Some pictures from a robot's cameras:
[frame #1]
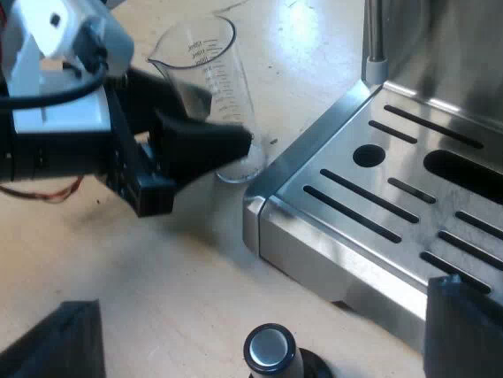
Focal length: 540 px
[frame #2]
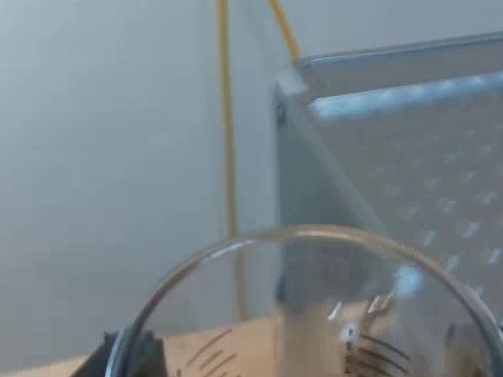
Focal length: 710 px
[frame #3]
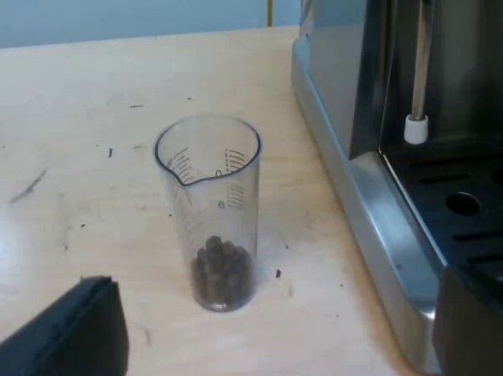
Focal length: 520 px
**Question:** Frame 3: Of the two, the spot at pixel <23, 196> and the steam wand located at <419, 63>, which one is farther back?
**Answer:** spot at pixel <23, 196>

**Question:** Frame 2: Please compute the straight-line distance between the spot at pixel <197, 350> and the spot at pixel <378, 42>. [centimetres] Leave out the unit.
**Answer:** 98.0

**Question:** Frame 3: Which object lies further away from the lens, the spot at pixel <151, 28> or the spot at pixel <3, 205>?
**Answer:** spot at pixel <151, 28>

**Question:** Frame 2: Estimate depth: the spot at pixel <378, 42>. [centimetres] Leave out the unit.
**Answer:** 104.1

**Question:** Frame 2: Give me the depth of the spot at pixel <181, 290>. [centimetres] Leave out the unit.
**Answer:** 10.5

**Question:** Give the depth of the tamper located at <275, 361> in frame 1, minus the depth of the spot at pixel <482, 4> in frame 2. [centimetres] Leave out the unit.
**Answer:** -81.7

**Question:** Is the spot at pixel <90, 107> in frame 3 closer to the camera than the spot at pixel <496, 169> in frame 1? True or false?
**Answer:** false

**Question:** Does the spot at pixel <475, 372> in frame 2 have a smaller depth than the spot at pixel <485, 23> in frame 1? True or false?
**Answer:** true

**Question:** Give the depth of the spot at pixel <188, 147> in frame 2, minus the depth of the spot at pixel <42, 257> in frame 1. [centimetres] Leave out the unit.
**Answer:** 64.0

